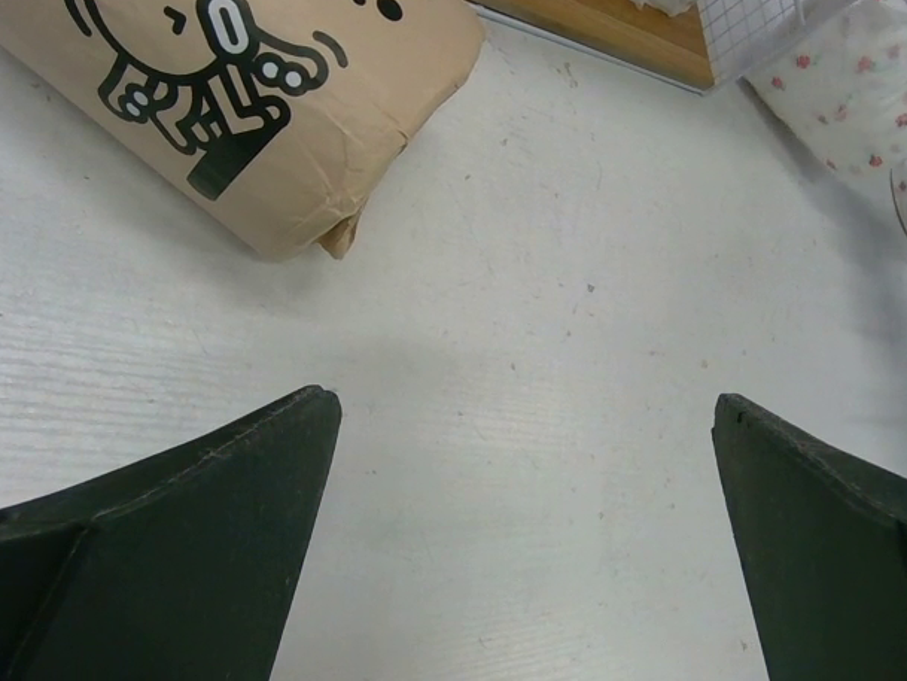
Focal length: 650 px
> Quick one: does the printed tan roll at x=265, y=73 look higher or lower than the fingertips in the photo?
Higher
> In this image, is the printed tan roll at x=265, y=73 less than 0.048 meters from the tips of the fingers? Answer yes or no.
No
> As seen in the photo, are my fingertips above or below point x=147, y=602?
Above
